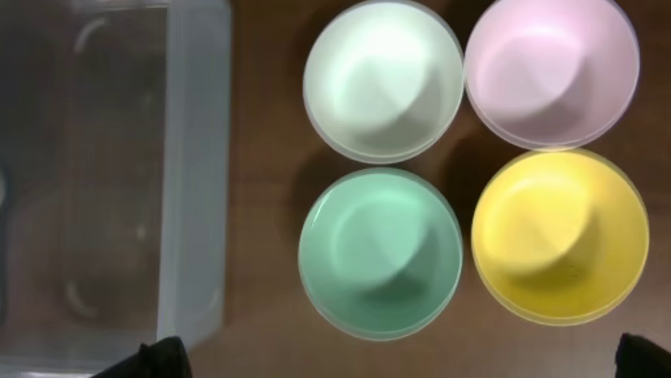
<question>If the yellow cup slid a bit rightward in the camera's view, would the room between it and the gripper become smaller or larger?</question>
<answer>Larger</answer>
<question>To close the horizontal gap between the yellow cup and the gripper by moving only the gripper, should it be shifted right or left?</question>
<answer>Right</answer>
